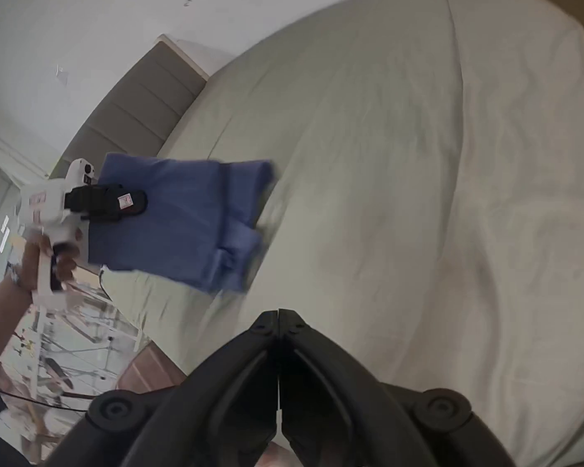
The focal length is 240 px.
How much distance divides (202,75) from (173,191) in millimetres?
1138

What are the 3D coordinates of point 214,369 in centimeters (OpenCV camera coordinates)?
(-2.4, 4.4, 6.5)

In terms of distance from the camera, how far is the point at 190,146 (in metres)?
0.613

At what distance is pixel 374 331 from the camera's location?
178mm

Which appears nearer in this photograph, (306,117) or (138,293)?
(306,117)

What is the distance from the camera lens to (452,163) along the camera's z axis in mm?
190

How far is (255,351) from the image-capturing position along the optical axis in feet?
0.254

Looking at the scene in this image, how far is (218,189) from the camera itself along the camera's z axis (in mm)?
302

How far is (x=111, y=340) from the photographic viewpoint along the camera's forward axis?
4.766 ft

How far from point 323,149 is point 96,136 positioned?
0.913m

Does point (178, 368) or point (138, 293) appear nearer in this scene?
point (178, 368)

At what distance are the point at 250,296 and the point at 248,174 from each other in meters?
0.163

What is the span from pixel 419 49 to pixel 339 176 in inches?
10.85

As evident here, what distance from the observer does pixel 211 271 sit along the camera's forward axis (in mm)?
289

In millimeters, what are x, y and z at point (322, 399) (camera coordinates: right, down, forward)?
(11, 55, 66)

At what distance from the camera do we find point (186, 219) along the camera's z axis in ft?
0.982

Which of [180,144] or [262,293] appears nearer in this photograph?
[262,293]

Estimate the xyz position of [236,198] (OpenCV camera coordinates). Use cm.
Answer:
(-7.5, -4.7, 31.2)

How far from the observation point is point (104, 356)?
4.743ft

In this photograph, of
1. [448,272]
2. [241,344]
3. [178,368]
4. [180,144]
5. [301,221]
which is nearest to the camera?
[241,344]

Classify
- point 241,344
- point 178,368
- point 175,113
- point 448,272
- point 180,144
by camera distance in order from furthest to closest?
point 175,113 > point 180,144 > point 178,368 > point 448,272 > point 241,344

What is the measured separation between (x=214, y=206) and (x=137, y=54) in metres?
1.439

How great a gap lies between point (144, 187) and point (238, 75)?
66.0cm
